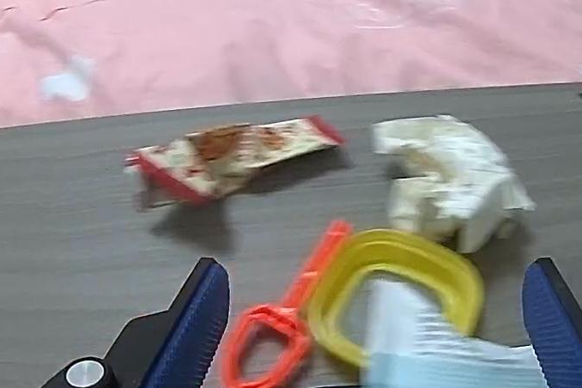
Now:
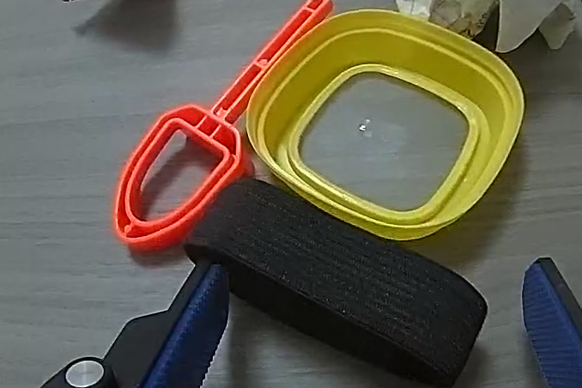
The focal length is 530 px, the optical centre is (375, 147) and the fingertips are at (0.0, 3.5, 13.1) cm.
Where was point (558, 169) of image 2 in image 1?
[509, 325]
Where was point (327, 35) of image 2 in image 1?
[349, 248]
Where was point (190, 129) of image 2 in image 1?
[266, 321]
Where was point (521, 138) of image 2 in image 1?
[483, 309]
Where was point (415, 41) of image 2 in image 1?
[407, 249]
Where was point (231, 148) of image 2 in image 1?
[297, 333]
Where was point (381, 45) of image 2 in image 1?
[385, 252]
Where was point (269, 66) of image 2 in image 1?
[316, 276]
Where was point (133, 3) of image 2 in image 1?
[193, 209]
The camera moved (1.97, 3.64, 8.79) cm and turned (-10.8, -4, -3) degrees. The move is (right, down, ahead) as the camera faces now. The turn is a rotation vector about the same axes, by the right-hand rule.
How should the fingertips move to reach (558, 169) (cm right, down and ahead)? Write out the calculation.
In image 1: (509, 325)
Lens distortion: too large to triangulate
Estimated depth ≈ 15.7 cm
Right of the camera ≈ 5.7 cm
Down from the camera ≈ 0.7 cm
From the fingertips = (right, down, depth) - fingertips = (5.7, 0.7, 15.7) - (0.0, 3.5, 13.1) = (5.7, -2.8, 2.6) cm
Is that point where the fingertips would close? no
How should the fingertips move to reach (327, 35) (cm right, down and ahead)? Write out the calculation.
In image 1: (349, 248)
Lens distortion: small
Without the rotation = (349, 248) rotated by (10.8, 4, 3) degrees = (384, 146)
Parallax in y = 146 - 35 = 111 px
Pixels from centre = 146 - 147 = -1 px
Depth = (focal length * move down - pixels from centre * move ahead) / parallax = (530 * 3.64 - (-1) * 8.79) / 111 = (1929.2 - (-8.79)) / 111 = 1937.99 / 111 = 17.5 cm
Right of the camera = (x - centre x) * depth / focal length = (327 - 375) * 17.5 / 530 = -1.6 cm
Down from the camera = (y - centre y) * depth / focal length = (35 - 147) * 17.5 / 530 = -3.7 cm
From the fingertips = (right, down, depth) - fingertips = (-1.6, -3.7, 17.5) - (0.0, 3.5, 13.1) = (-1.6, -7.2, 4.4) cm
Is that point where the fingertips would close? no
